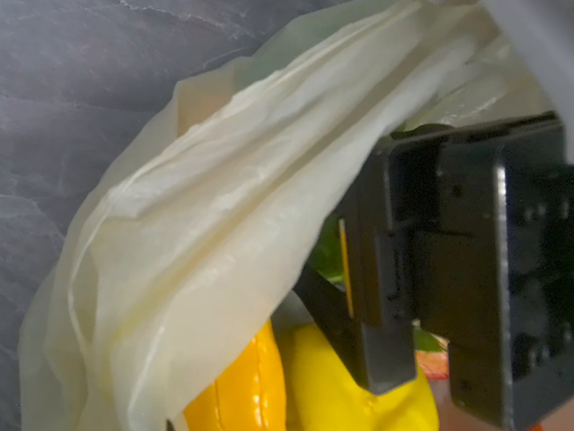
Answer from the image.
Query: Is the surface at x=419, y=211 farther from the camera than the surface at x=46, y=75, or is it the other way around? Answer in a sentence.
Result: The surface at x=46, y=75 sits farther back.
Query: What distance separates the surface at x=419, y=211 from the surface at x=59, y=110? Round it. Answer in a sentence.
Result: I'd say 7 inches.
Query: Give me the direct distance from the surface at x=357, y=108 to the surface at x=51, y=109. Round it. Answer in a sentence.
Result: I get 6 inches.
